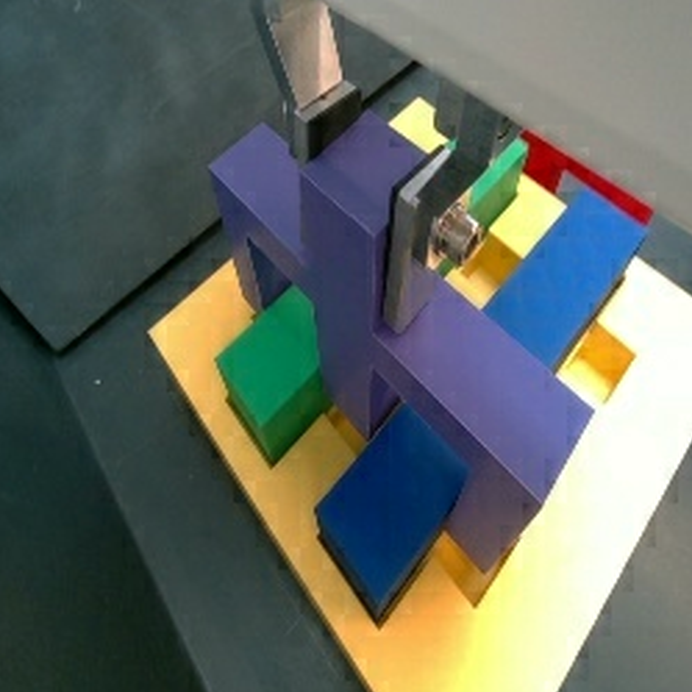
1. distance camera pixel 607,418
I need it in cm.
21.4 centimeters.
2. checking depth order, pixel 295,79 or pixel 437,137 nearer the camera?
Pixel 295,79.
3. Check which of pixel 295,129 and pixel 118,209 is farther from the camera.
Pixel 118,209.
4. how much deeper in the frame is pixel 148,295 than pixel 607,457
I need it in cm.
12.0 centimeters.
